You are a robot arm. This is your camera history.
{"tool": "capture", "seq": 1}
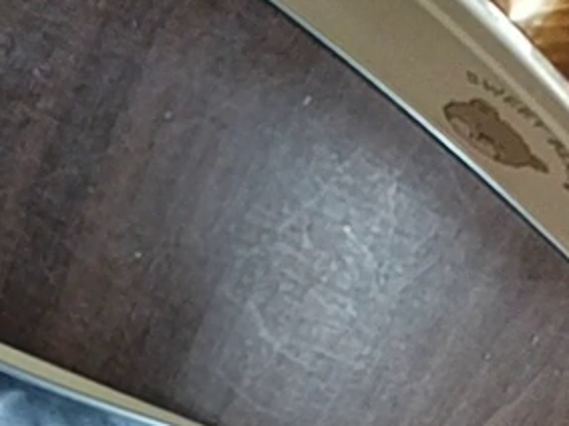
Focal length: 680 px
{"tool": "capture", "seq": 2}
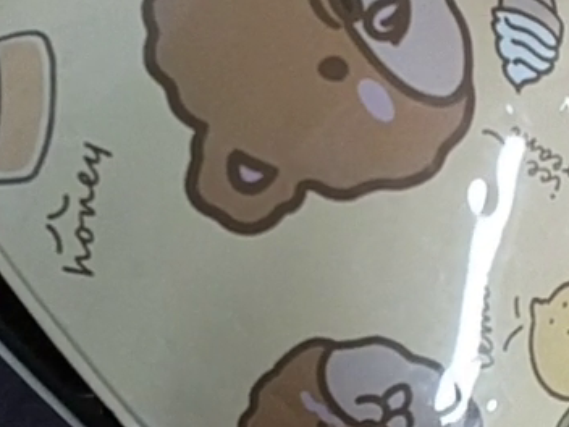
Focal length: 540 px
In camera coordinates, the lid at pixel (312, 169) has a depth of 10.5cm.
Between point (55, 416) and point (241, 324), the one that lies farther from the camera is point (55, 416).
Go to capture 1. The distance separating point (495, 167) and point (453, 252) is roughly 2.6cm.
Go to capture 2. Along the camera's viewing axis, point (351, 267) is 10.5cm out.
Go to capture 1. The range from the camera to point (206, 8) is 15.0cm.
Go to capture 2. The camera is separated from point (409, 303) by 10.6cm.
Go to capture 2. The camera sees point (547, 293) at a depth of 11.3cm.
